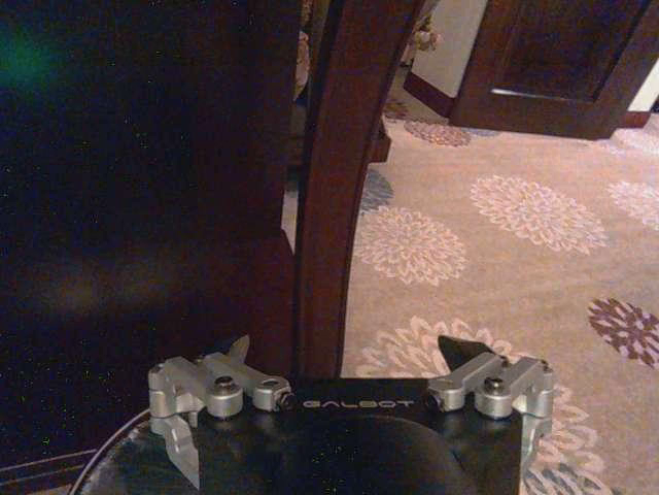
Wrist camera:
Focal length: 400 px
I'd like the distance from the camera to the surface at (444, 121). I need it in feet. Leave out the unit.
6.2
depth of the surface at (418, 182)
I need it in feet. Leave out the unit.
4.5
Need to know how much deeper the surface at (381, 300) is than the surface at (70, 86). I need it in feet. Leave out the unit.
1.0
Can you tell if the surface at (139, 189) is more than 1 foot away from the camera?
yes
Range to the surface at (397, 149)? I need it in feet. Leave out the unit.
5.1
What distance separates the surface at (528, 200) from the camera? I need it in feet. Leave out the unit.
4.5
